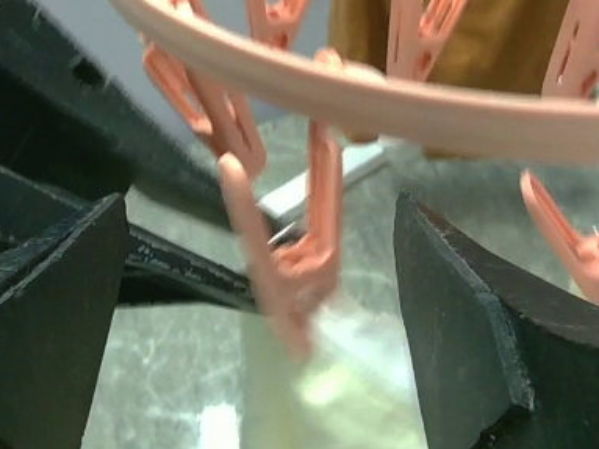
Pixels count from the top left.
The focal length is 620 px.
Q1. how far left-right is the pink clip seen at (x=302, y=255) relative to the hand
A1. Best guess: 0.5 in to the right.

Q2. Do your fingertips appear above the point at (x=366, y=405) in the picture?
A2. Yes.

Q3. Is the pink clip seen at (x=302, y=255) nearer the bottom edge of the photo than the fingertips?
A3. Yes.

